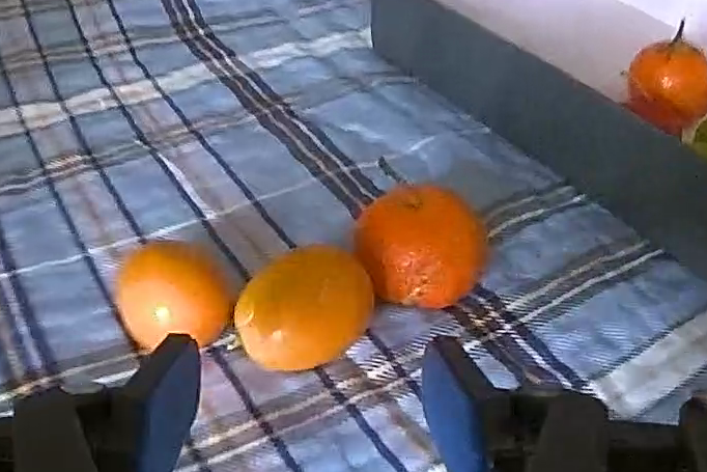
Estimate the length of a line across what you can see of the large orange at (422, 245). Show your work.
Physical span ≈ 3.8 cm
Opposite edges: (393, 188), (452, 302)
Apparent span = √((452 - 393)² + (302 - 188)²) = 128 px
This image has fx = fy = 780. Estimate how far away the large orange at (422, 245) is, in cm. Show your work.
Depth = focal length · physical span / apparent span = 780 · 3.8 / 128 = 23.2 cm
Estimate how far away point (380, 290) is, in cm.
22.5
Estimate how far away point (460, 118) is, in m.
0.314
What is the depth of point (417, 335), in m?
0.220
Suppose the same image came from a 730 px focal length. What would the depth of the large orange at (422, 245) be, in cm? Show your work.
Depth = focal length · physical span / apparent span = 730 · 3.8 / 128 = 21.7 cm
